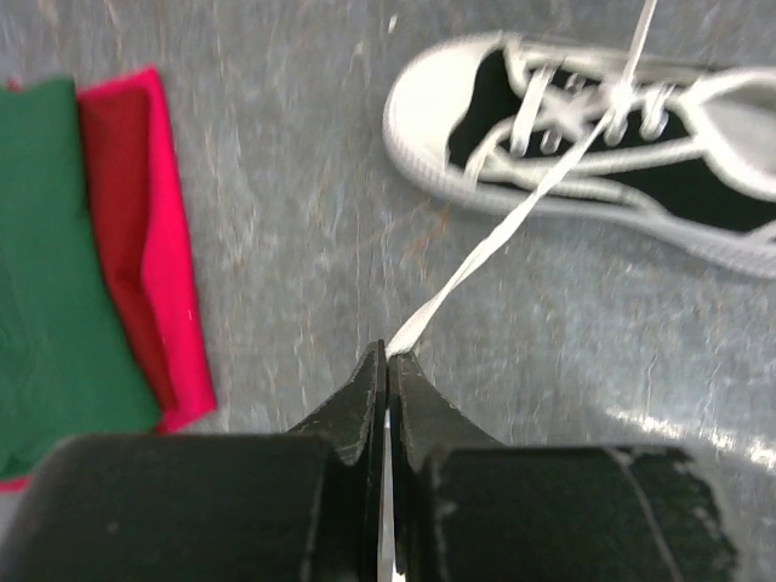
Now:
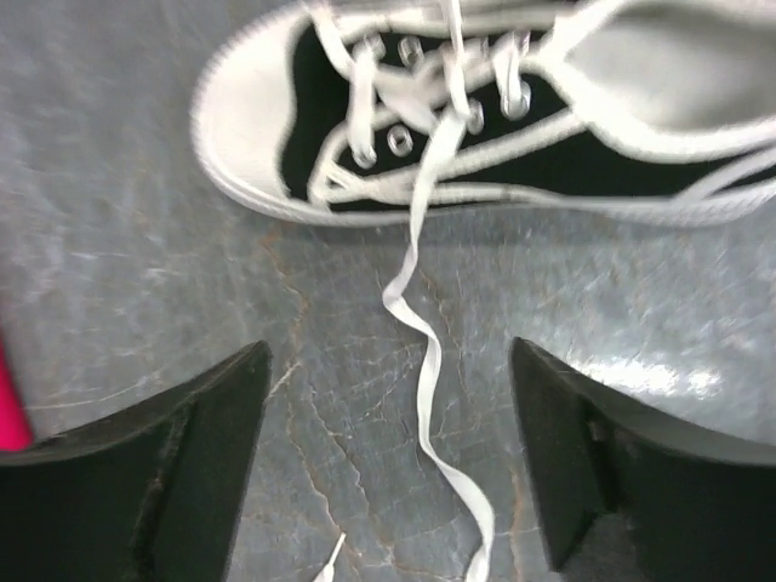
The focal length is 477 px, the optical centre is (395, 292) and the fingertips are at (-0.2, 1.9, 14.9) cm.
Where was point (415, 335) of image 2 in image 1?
[524, 335]
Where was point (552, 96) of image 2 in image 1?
[679, 128]
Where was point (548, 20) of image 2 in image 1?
[691, 79]
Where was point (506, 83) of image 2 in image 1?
[651, 110]
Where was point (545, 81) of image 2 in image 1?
[677, 116]
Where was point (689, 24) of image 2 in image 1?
out of view
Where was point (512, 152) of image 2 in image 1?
[638, 162]
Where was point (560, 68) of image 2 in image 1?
[694, 108]
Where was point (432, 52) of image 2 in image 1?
[592, 87]
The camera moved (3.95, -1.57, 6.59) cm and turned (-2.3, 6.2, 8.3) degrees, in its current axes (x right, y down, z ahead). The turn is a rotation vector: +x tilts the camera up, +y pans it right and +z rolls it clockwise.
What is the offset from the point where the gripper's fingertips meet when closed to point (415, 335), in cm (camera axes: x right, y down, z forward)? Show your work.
Match in image 1: (524, 335)
Lens distortion: small
Without the rotation = (524, 335) rotated by (2.3, -6.2, -8.3) degrees = (473, 300)
Parallax in x = 473 − 415 = 58 px
Pixels from centre = 473 − 395 = 78 px
Depth = (focal length × move right − pixels from centre × move ahead) / parallax = (477 × 3.95 − 78 × 6.59) / 58 = (1884.15 − 514.02) / 58 = 1370.13 / 58 = 23.6 cm
Right of the camera = (x − centre x) × depth / focal length = (415 − 395) × 23.6 / 477 = 1.0 cm
Down from the camera = (y − centre y) × depth / focal length = (335 − 292) × 23.6 / 477 = 2.1 cm
From the fingertips = (right, down, depth) − fingertips = (1.0, 2.1, 23.6) − (-0.2, 1.9, 14.9) = (1.2, 0.2, 8.7) cm
Would the fingertips close on that exact spot? no
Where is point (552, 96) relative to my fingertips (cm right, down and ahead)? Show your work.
Match in image 1: (679, 128)
Lens distortion: too large to triangulate
Depth by eye ≈ 13.8 cm
Right of the camera = (x − centre x) × depth / focal length = (552 − 395) × 13.8 / 477 = 4.5 cm
Down from the camera = (y − centre y) × depth / focal length = (96 − 292) × 13.8 / 477 = -5.7 cm
From the fingertips = (right, down, depth) − fingertips = (4.5, -5.7, 13.8) − (-0.2, 1.9, 14.9) = (4.7, -7.6, -1.1) cm
Would the fingertips close on that exact spot? no
